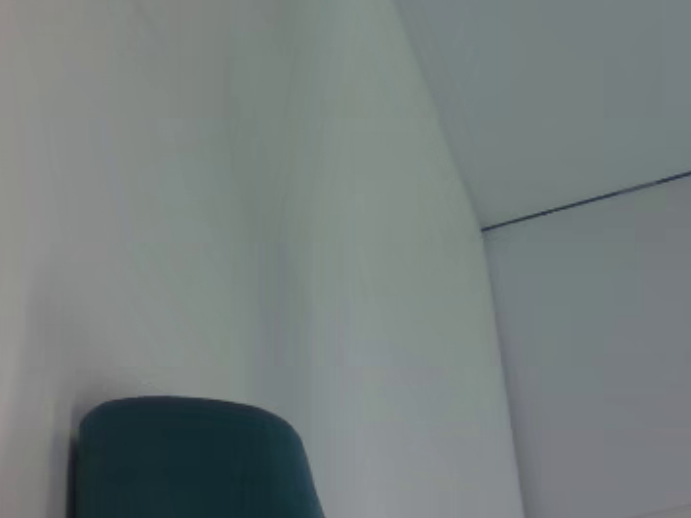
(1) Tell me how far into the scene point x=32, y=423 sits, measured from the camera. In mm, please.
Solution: 289
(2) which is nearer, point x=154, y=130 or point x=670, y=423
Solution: point x=154, y=130
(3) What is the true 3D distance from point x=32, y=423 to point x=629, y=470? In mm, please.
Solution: 881
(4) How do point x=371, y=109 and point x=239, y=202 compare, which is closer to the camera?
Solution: point x=239, y=202
